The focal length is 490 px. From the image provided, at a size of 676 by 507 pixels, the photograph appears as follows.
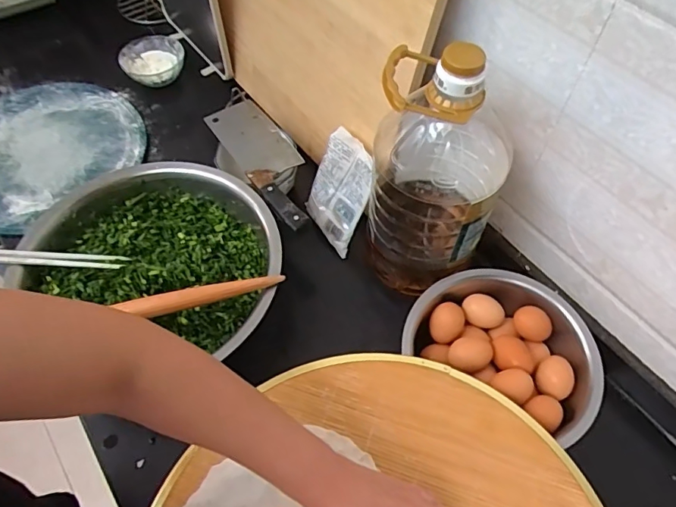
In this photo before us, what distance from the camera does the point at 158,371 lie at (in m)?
0.340

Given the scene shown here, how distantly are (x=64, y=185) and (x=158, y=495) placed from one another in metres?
0.542

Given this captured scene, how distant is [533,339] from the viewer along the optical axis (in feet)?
2.080

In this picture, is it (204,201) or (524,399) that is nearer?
(524,399)

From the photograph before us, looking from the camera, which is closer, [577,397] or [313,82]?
[577,397]

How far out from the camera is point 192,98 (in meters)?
0.945

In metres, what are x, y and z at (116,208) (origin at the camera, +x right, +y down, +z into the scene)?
(-0.326, -0.066, 0.722)

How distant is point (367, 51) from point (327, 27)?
9.4 centimetres

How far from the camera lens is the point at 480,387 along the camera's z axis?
1.783ft

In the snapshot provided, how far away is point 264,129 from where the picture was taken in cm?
77.2

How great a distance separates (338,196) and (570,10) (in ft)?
1.236

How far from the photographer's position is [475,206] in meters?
0.541

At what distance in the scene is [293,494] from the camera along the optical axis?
395 millimetres

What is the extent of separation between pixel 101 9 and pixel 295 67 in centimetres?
55.7

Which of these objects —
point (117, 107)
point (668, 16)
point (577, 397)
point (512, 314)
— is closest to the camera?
point (668, 16)

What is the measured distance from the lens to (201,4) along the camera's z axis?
3.193 feet

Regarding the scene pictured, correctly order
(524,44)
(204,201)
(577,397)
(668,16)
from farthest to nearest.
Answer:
1. (204,201)
2. (577,397)
3. (524,44)
4. (668,16)

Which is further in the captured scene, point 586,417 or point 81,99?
point 81,99

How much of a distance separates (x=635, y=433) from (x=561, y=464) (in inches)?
7.29

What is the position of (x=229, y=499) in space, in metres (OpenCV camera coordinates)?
(-0.105, 0.237, 0.474)

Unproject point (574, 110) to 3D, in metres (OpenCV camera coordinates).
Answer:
(0.250, -0.152, 0.512)

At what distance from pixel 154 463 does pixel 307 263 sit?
353 mm

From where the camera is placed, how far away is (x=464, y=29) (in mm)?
578
